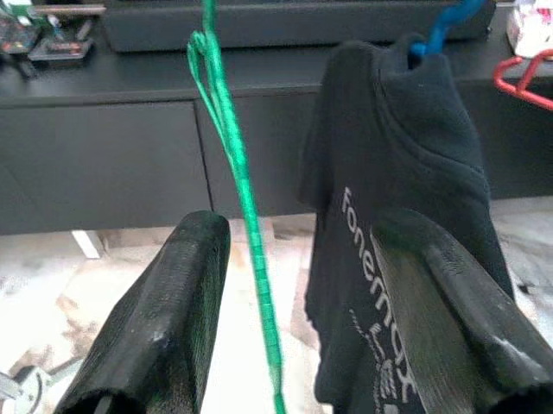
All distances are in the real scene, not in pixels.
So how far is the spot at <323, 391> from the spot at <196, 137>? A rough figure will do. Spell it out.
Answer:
Forty-nine centimetres.
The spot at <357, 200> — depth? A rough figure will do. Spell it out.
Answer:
Thirty-two centimetres.
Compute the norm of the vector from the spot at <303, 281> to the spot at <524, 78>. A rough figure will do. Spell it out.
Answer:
Seventy-three centimetres.
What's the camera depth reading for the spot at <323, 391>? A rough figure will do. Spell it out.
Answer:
Fifty-five centimetres.
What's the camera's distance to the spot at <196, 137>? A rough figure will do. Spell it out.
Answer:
Sixty-six centimetres.
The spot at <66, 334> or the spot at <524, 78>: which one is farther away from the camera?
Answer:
The spot at <66, 334>.
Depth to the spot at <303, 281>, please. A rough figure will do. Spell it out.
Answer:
Ninety-seven centimetres.
